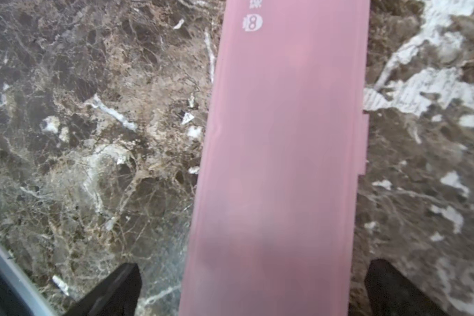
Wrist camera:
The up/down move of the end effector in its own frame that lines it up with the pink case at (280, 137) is 3.8 centimetres up.
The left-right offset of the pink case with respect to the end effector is 1.5 centimetres to the right.
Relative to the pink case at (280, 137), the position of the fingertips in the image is lower.
